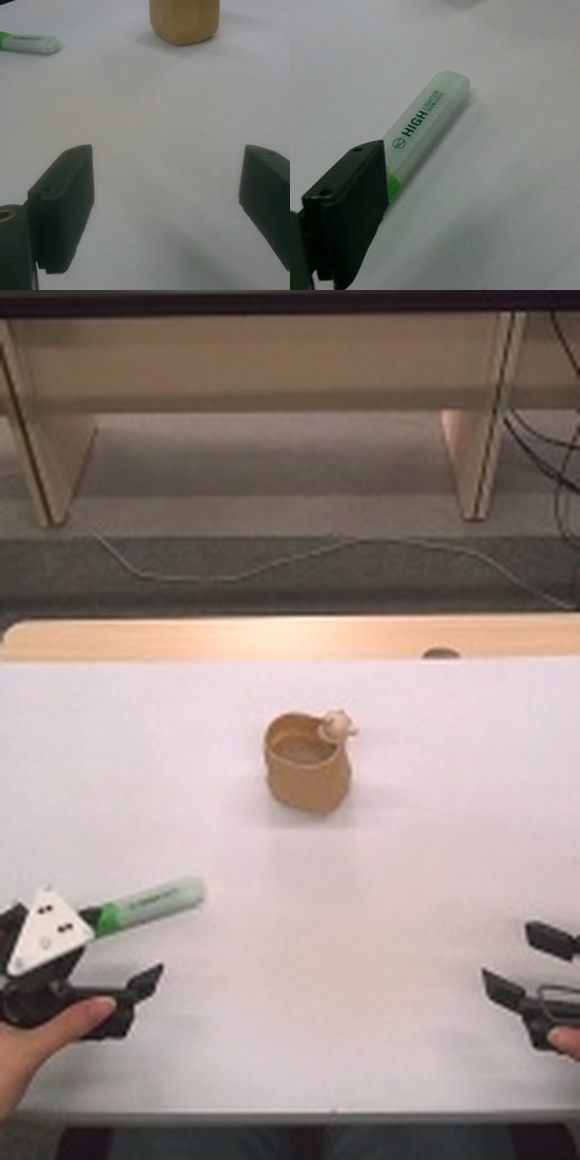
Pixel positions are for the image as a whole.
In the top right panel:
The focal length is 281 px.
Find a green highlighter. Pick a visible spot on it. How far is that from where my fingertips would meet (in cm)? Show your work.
Where the fingertips would meet: pixel (487, 153), depth ≈ 11.2 cm
Green highlighter: pixel (426, 123), depth ≈ 17.1 cm
Forward = object depth − fingertip depth = 17.1 − 11.2 = 5.9 cm
Right of the fingertips ≈ -3.2 cm
Down from the fingertips ≈ -1.5 cm
Straight-line distance = √(forward² + right² + down²) = √(5.9² + (-3.2)² + (-1.5)²) = 6.9 cm
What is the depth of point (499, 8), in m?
0.26
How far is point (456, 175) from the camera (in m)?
0.16
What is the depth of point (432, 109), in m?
0.18
